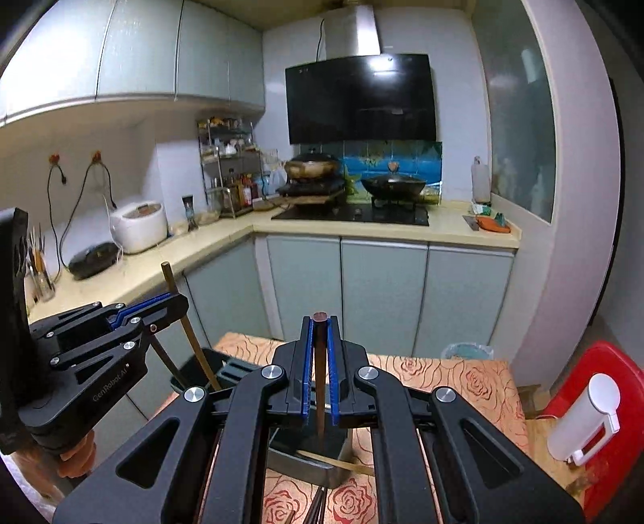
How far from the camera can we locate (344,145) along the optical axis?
1.381 m

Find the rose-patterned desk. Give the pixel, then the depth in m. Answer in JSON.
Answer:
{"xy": [463, 387], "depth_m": 0.365}

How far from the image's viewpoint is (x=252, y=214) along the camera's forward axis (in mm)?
1338

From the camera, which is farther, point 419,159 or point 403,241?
point 419,159

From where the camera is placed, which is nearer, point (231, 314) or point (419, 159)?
point (231, 314)

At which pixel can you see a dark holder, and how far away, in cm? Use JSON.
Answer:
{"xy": [310, 464], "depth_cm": 19.1}

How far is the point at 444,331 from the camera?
3.362 ft

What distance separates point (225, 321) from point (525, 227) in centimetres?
131.6

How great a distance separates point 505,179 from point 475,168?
0.234 meters

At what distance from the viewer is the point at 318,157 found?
1.180 m

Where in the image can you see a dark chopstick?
(320, 387)

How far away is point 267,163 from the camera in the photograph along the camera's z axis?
62.69 inches

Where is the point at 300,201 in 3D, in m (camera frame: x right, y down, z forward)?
(-0.093, -0.296, 1.148)

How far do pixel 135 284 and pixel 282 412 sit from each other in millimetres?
787

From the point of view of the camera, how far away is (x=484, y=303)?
35.47 inches

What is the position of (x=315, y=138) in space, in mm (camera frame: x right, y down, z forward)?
(-27, -732, 1315)

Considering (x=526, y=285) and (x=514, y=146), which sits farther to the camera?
(x=514, y=146)

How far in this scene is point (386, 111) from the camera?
3.667 feet

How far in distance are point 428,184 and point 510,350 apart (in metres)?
1.002

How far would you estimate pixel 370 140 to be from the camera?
122.6 cm
